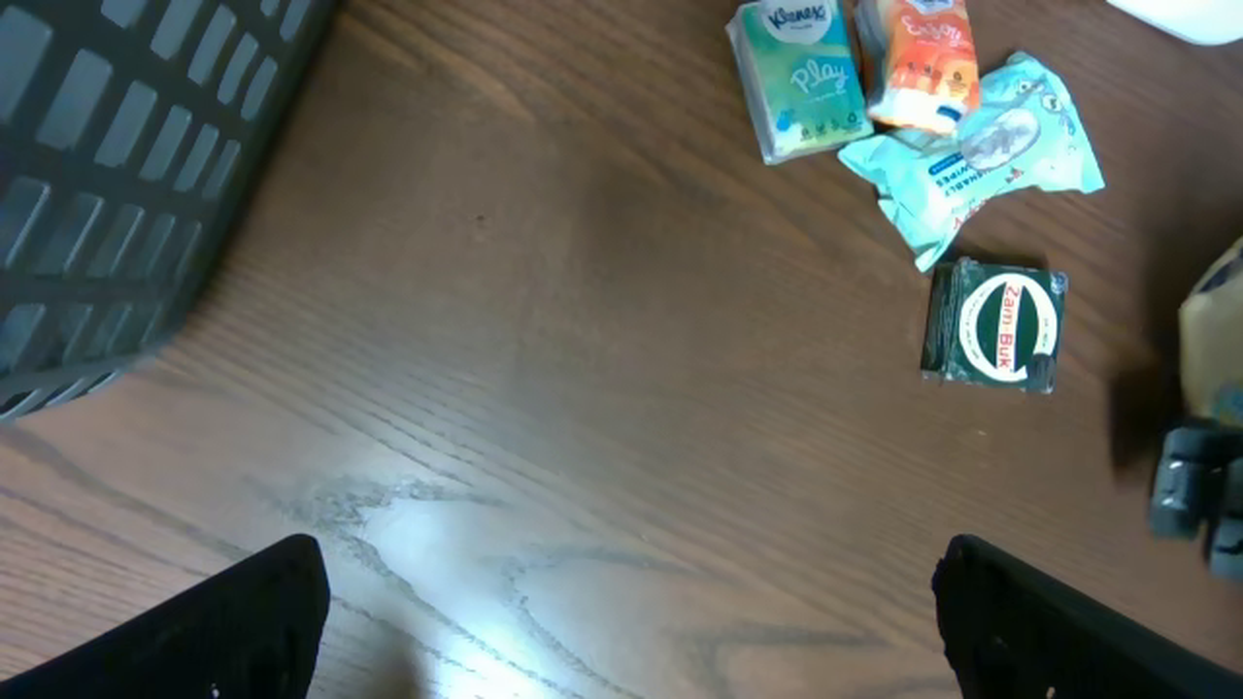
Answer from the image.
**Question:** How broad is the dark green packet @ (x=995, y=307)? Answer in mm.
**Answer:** About 65 mm, judging by the image.

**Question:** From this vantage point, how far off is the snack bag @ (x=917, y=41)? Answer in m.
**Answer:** The depth is 0.288 m.

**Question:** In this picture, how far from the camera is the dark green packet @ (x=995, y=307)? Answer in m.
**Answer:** The depth is 0.322 m.

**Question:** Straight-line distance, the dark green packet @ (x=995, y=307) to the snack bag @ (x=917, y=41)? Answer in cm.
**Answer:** About 13.7 cm.

